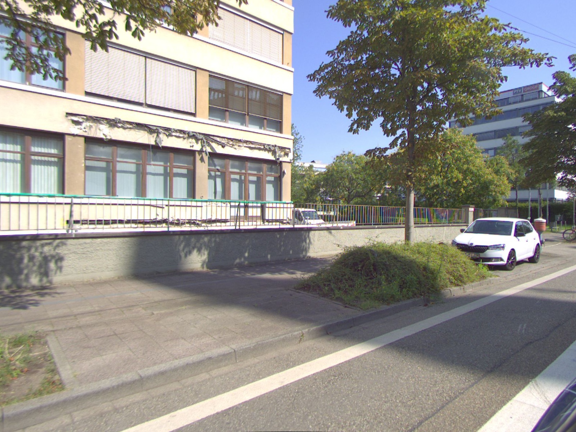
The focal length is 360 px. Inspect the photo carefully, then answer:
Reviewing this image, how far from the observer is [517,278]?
28.5ft

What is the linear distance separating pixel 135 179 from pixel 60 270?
1086cm

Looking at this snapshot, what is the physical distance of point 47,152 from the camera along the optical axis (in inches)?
574

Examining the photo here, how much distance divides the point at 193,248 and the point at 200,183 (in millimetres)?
10415

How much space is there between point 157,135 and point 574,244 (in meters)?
21.5

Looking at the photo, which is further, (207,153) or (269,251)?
(207,153)

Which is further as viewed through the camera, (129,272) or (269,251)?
(269,251)

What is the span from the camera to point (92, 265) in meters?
7.45

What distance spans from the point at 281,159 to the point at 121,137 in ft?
30.5

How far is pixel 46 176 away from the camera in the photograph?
14.9 meters

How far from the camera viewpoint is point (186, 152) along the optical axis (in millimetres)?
18496

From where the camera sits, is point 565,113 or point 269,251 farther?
point 565,113

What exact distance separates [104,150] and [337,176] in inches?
947

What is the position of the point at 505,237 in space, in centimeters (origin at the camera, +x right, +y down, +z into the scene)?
(626, 59, 1028)

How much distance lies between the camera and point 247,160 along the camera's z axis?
2088cm

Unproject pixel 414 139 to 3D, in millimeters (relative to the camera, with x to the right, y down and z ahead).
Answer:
(2885, -1683, 8140)

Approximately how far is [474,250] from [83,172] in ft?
50.2

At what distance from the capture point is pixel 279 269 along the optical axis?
9099 mm

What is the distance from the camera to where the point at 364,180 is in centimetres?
3469

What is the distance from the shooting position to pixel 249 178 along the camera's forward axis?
21380 mm

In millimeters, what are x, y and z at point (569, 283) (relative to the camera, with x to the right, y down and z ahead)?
(6225, 1433, 7902)

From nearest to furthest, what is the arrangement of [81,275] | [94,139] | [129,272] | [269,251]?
[81,275] < [129,272] < [269,251] < [94,139]

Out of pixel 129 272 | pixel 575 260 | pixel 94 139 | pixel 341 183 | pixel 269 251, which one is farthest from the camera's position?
pixel 341 183
